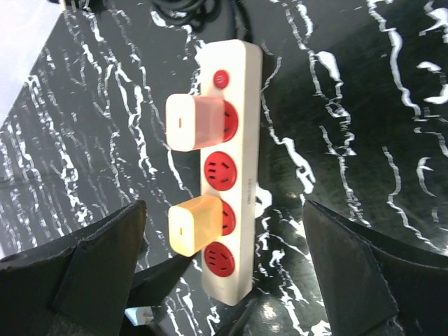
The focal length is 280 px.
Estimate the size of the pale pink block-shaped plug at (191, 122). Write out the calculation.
Real span ≈ 4.7 cm
Opposite edges: (166, 122), (224, 122)
Span in the image = 224 − 166 = 58 px
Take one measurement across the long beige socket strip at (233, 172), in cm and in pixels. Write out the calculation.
Real span ≈ 5.2 cm
Opposite edges: (201, 172), (256, 172)
Span in the image = 256 − 201 = 55 px
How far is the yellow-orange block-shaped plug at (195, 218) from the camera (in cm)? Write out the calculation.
Real span ≈ 4.6 cm
Opposite edges: (195, 198), (195, 252)
Span in the image = 252 − 198 = 54 px
Depth = focal length × real span ÷ span in the image = 280 × 4.6 ÷ 54 = 23.9 cm
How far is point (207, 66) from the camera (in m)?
0.236
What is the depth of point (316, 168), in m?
0.231
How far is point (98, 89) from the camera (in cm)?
38.1
